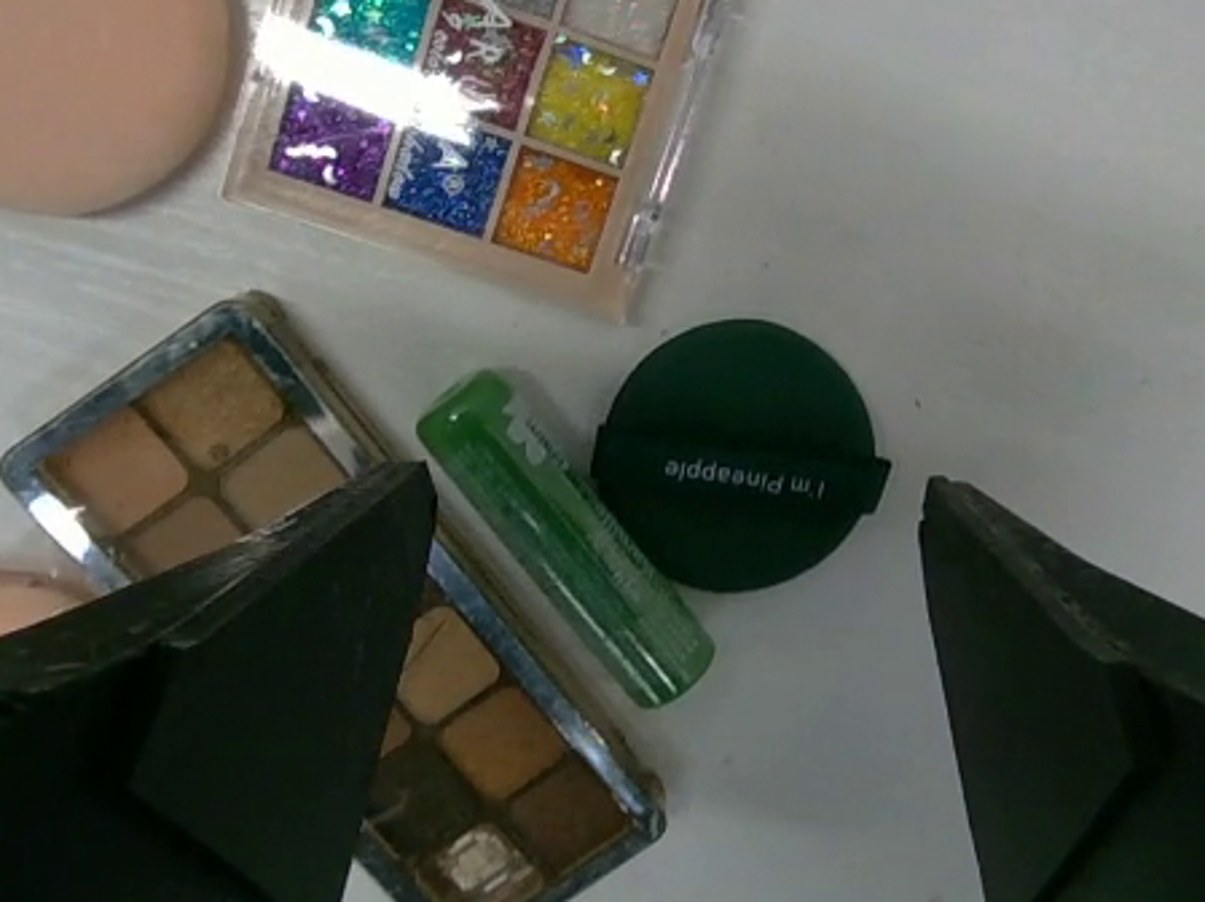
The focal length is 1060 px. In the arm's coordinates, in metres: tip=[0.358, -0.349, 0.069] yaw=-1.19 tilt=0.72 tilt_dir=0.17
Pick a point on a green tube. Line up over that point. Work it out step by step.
Green tube: at (481, 430)
Where the gripper would land: (635, 431)
Offset right in the picture ≈ -0.027 m
Offset up in the picture ≈ 0.002 m
Picture right, in the arm's axes = (cos(yaw), sin(yaw)) = (cos(-1.19), sin(-1.19)) = (0.372, -0.928)
Picture up, in the arm's axes = (-sin(yaw), cos(yaw)) = (0.928, 0.372)
Move = offset right × picture right + offset up × picture up = -0.027 × (0.372, -0.928) + 0.002 × (0.928, 0.372) = (-0.008, 0.026) m
Target = tip + move = (0.358, -0.349) + (-0.008, 0.026) = (0.350, -0.323) m
Distance to move = √((-0.008)² + 0.026²) = 0.027 m
Lined up before moving (within 0.02 m)? 0.027 ≥ 0.02, so no
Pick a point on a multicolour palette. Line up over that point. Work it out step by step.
Multicolour palette: at (492, 28)
Where the gripper would land: (635, 431)
Offset right in the picture ≈ -0.023 m
Offset up in the picture ≈ 0.069 m
Picture right, in the arm's axes = (cos(yaw), sin(yaw)) = (cos(-1.19), sin(-1.19)) = (0.372, -0.928)
Picture up, in the arm's axes = (-sin(yaw), cos(yaw)) = (0.928, 0.372)
Move = offset right × picture right + offset up × picture up = -0.023 × (0.372, -0.928) + 0.069 × (0.928, 0.372) = (0.055, 0.047) m
Target = tip + move = (0.358, -0.349) + (0.055, 0.047) = (0.413, -0.302) m
Distance to move = √(0.055² + 0.047²) = 0.072 m
Lined up before moving (within 0.02 m)? 0.072 ≥ 0.02, so no
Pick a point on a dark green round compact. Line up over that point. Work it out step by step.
Dark green round compact: at (739, 463)
Where the gripper would land: (635, 431)
Offset right in the picture ≈ 0.019 m
Offset up in the picture ≈ -0.007 m
Picture right, in the arm's axes = (cos(yaw), sin(yaw)) = (cos(-1.19), sin(-1.19)) = (0.372, -0.928)
Picture up, in the arm's axes = (-sin(yaw), cos(yaw)) = (0.928, 0.372)
Move = offset right × picture right + offset up × picture up = 0.019 × (0.372, -0.928) + (-0.007) × (0.928, 0.372) = (0.001, -0.020) m
Target = tip + move = (0.358, -0.349) + (0.001, -0.020) = (0.359, -0.369) m
Distance to move = √(0.001² + (-0.020)²) = 0.02002 m
Lined up before moving (within 0.02 m)? 0.02002 ≥ 0.02, so no
